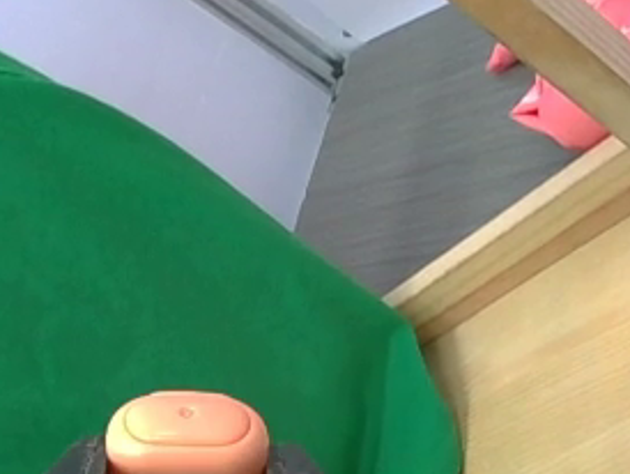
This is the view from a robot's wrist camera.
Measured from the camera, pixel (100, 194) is 0.455 m away.
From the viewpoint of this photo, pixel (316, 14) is 0.929 m away.
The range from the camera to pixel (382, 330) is 0.577 m.
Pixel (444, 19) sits 0.823 m from the camera.
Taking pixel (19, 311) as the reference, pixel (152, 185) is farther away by 0.063 m.
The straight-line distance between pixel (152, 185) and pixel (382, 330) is 0.184 m.
